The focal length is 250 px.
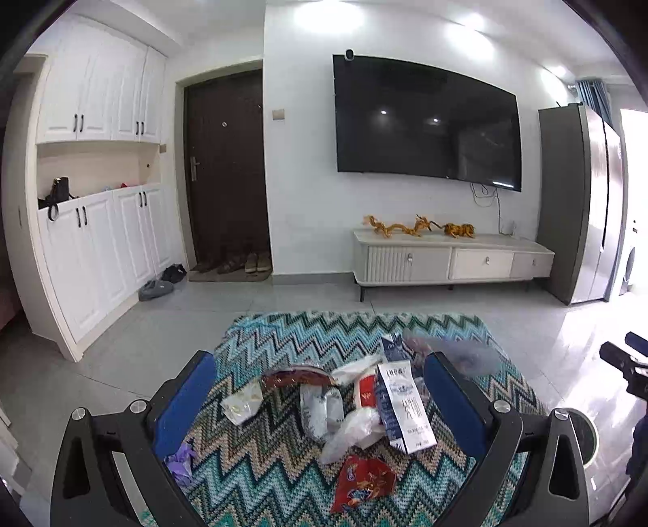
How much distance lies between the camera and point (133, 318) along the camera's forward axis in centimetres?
143.7

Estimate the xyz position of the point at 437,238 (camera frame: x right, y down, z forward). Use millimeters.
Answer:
(779, -291, 1514)

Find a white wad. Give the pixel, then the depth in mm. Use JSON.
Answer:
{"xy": [241, 405], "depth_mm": 300}

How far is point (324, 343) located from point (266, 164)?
56.99 inches

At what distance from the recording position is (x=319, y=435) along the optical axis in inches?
10.64

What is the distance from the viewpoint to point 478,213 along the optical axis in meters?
1.615

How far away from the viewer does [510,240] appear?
1588 millimetres

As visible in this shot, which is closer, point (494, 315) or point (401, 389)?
point (401, 389)

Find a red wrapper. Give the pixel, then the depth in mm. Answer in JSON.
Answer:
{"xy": [363, 483], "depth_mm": 179}

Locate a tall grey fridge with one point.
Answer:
(579, 203)

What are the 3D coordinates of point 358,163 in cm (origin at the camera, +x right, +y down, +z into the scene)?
(24.6, -75.5, 144.9)

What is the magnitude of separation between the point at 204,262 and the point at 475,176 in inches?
98.59

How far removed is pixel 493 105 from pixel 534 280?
5.305 ft

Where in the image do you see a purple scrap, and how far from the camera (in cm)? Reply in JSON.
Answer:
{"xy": [180, 466], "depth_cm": 20.4}

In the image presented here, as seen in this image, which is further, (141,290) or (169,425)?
(141,290)

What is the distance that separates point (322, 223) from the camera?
1.678 metres

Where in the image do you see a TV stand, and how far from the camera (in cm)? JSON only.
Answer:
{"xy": [450, 260], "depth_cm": 148.7}

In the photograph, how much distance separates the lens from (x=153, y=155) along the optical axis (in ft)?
5.797

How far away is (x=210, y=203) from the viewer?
7.260ft

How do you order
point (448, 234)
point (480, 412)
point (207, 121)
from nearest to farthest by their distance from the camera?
1. point (480, 412)
2. point (448, 234)
3. point (207, 121)

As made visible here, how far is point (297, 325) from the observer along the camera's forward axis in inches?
21.32

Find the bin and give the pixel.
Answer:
(583, 434)

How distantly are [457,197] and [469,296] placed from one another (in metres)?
0.738
